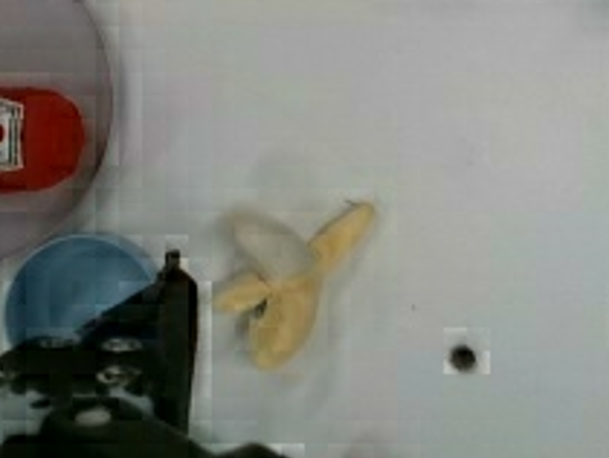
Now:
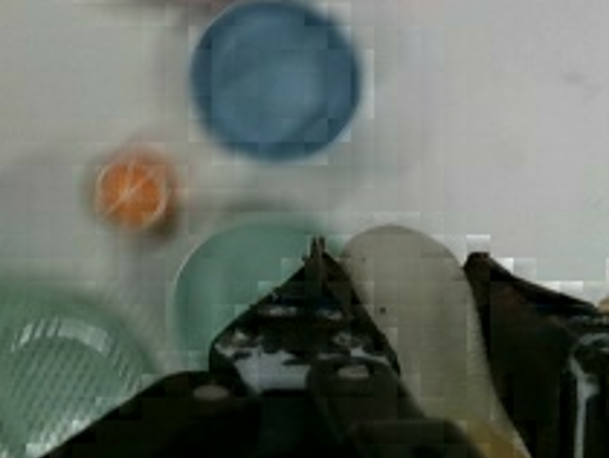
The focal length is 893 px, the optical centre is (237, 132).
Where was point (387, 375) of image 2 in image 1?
on the gripper
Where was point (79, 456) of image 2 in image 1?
on the gripper
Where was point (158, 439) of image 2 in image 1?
on the gripper
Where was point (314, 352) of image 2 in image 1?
on the gripper
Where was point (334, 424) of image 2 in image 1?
on the gripper
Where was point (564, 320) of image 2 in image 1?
on the gripper
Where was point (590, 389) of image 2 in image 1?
on the gripper
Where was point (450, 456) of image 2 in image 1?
on the gripper
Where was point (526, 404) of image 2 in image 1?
on the gripper
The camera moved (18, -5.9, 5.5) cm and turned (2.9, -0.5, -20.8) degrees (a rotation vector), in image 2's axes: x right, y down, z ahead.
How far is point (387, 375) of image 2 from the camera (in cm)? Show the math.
Same point in image 1: it moves with the camera, so can't triangulate
Depth ≈ 11.4 cm
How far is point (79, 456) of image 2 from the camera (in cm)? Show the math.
Same point in image 1: it moves with the camera, so can't triangulate
Depth ≈ 9.6 cm
